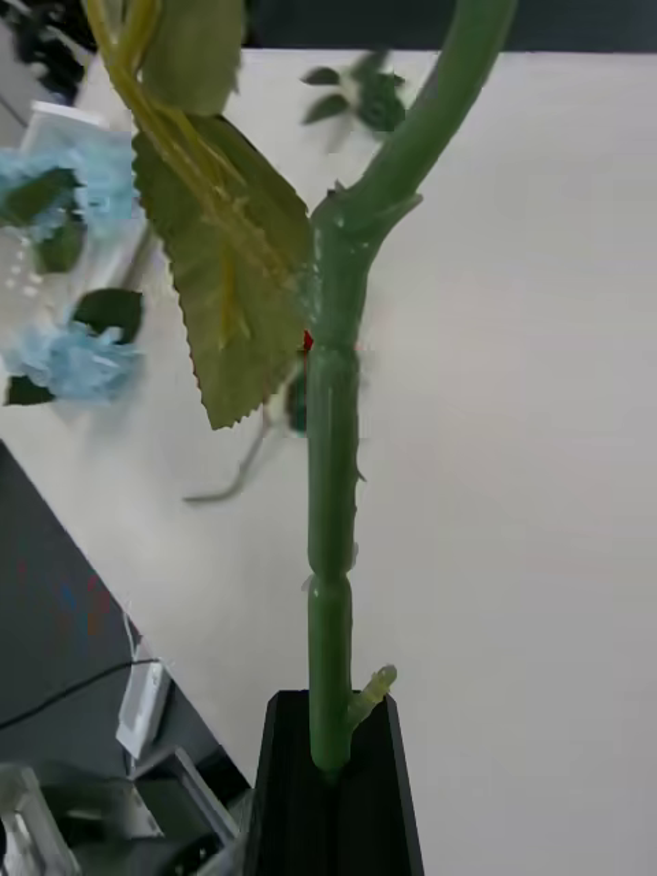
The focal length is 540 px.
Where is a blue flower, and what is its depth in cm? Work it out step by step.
Location: (71, 360)
Edges: (65, 397), (77, 323)
Span in pixels = √((77 − 65)² + (397 − 323)²) = 75 px
True span ≈ 10.1 cm
Distance = focal length × true span ÷ span in pixels = 540 × 10.1 ÷ 75 = 72.7 cm
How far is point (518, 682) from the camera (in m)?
0.394
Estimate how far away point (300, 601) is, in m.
0.521
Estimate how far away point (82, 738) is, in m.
1.892
